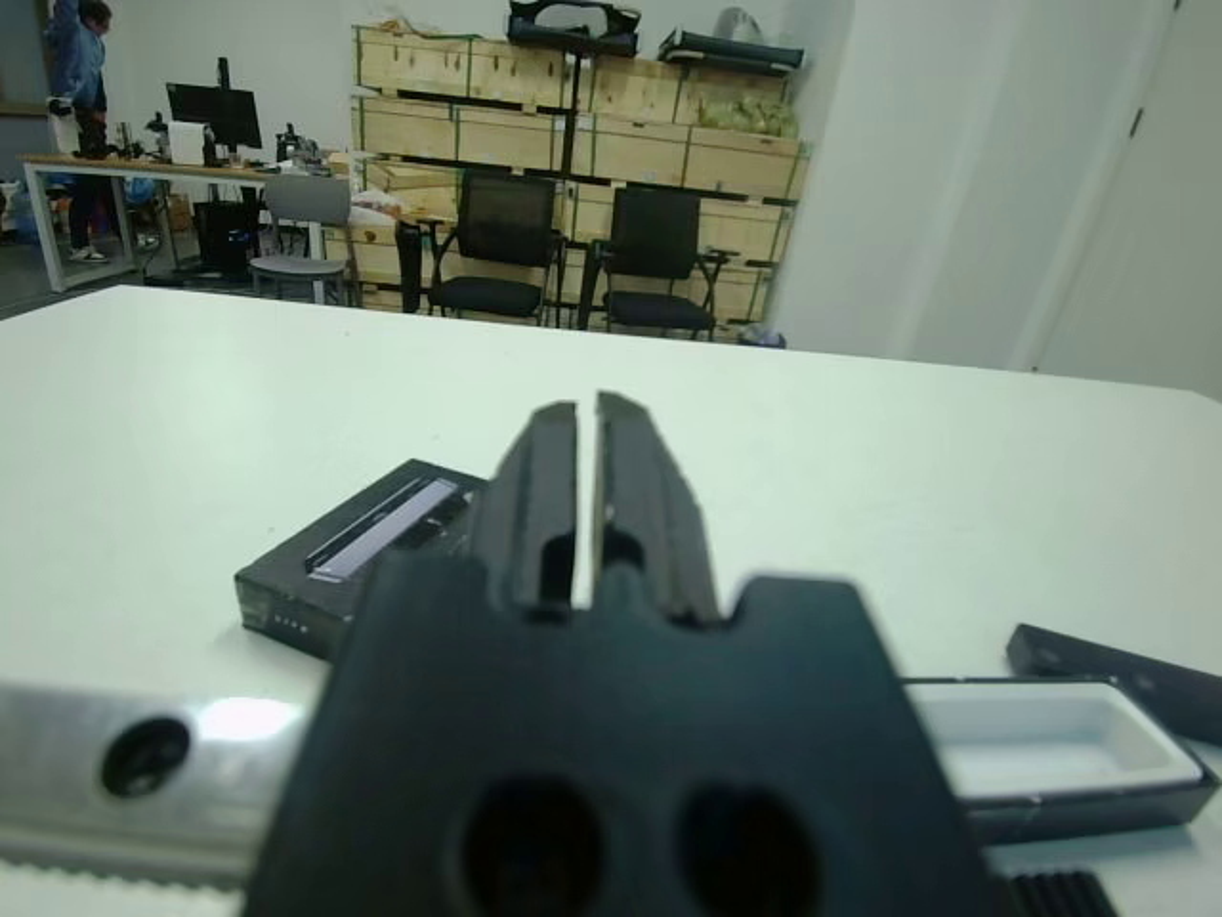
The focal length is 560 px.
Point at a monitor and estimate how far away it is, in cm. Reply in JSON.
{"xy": [226, 109], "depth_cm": 264.1}
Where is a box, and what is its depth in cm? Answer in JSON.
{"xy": [298, 593], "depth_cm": 20.4}
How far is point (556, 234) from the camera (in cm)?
208.7
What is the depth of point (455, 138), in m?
2.12
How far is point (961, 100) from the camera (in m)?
1.80
